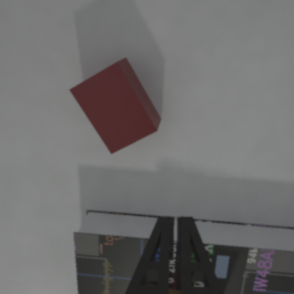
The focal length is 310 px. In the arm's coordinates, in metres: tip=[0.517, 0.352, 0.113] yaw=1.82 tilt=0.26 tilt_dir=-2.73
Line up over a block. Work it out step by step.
Block: at (117, 106)
Where the gripper would land: (183, 130)
Gap right in the image ≈ -0.040 m
Gap up in the image ≈ 0.024 m
Image right, in the arm's axes = (cos(yaw), sin(yaw)) = (cos(1.82), sin(1.82)) = (-0.247, 0.969)
Image up, in the arm's axes = (-sin(yaw), cos(yaw)) = (-0.969, -0.247)
Move = gap right × image right + gap up × image up = -0.040 × (-0.247, 0.969) + 0.024 × (-0.969, -0.247) = (-0.013, -0.045) m
Target = tip + move = (0.517, 0.352) + (-0.013, -0.045) = (0.504, 0.307) m
Distance to move = √((-0.013)² + (-0.045)²) = 0.047 m
Already lined up (within 0.02 m)? 0.047 ≥ 0.02, so no
